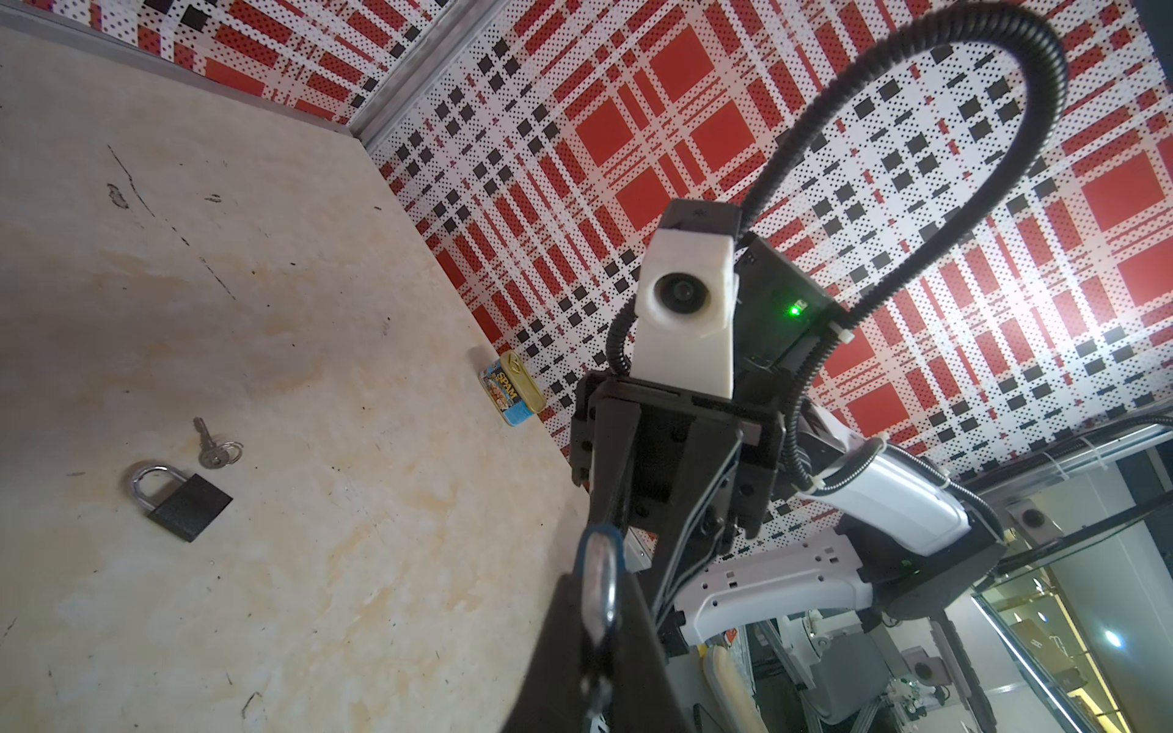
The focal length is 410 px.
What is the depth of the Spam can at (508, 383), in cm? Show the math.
Actual size ≈ 9.1 cm
Edge pixels: (495, 361), (528, 416)
Size in pixels = √((528 - 495)² + (416 - 361)²) = 64 px
Distance = focal length × actual size / size in pixels = 410 × 9.1 / 64 = 58.3 cm
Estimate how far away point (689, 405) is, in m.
0.191
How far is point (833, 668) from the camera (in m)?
1.281
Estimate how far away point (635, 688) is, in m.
0.062
